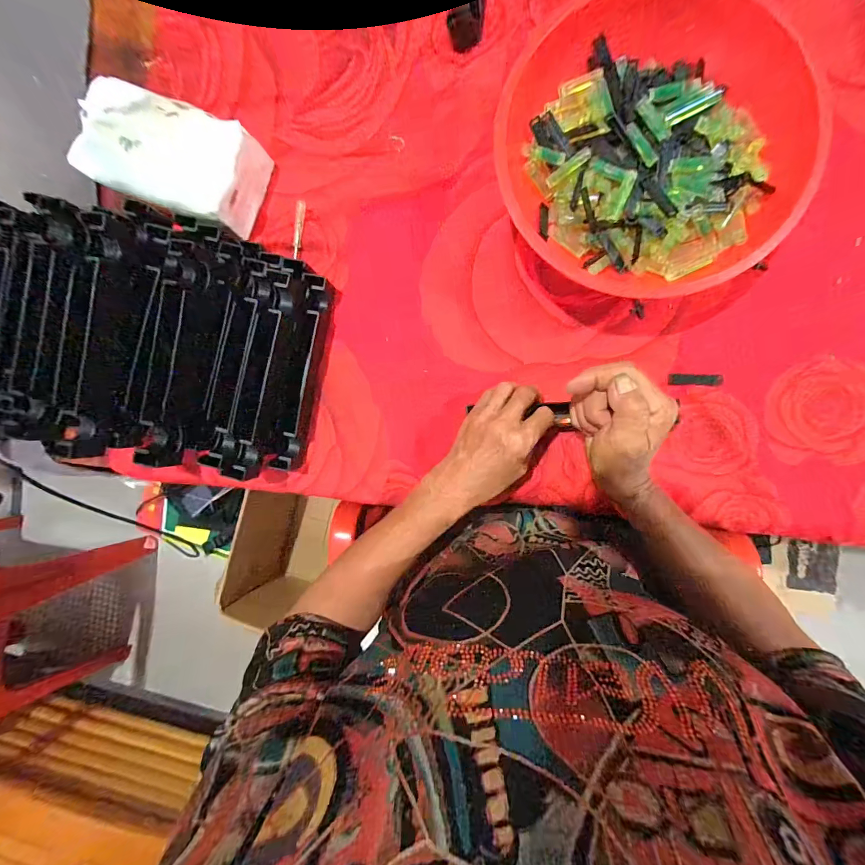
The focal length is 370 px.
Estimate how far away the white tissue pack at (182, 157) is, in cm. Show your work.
Edges: (79, 118), (268, 187)
Physical span: about 20.2 cm
Span in the image = sqrt((268 - 79)^2 + (187 - 118)^2) = 201 px
Distance from the camera = focal length * physical span / span in the image = 370 * 20.2 / 201 = 37.2 cm
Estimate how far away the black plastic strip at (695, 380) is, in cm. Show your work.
Edges: (667, 379), (723, 380)
Physical span: about 5.5 cm
Span in the image = sqrt((723 - 667)^2 + (380 - 379)^2) = 56 px
Distance from the camera = focal length * physical span / span in the image = 370 * 5.5 / 56 = 36.3 cm
